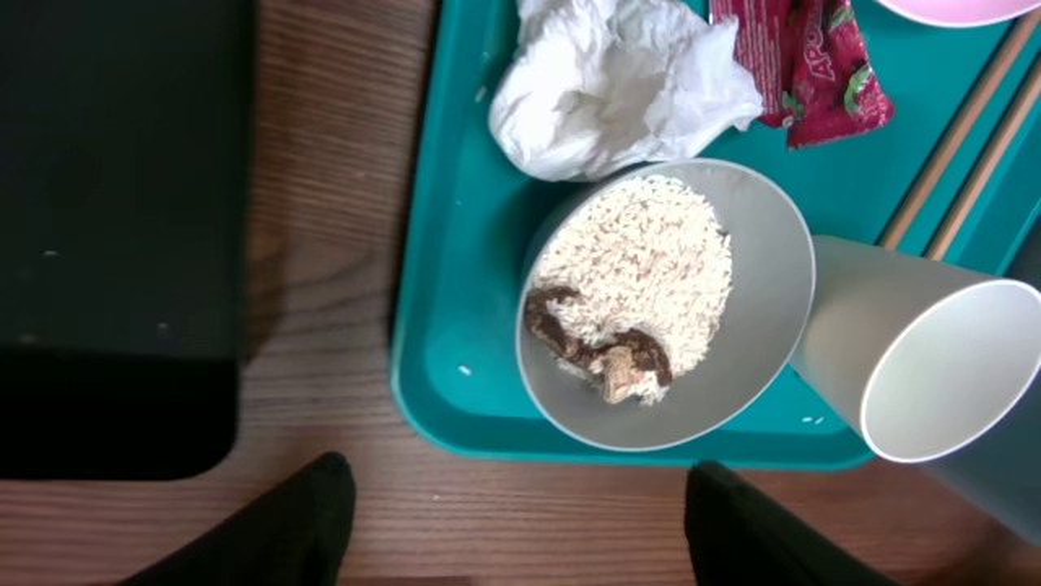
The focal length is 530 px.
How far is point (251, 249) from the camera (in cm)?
20.2
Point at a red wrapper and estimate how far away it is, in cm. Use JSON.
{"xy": [801, 49], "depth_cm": 17.8}
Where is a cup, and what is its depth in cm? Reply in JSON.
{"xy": [916, 355], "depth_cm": 22.5}
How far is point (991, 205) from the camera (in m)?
0.269
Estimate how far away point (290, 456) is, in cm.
24.1
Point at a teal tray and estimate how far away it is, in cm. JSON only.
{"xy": [482, 204], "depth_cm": 21.2}
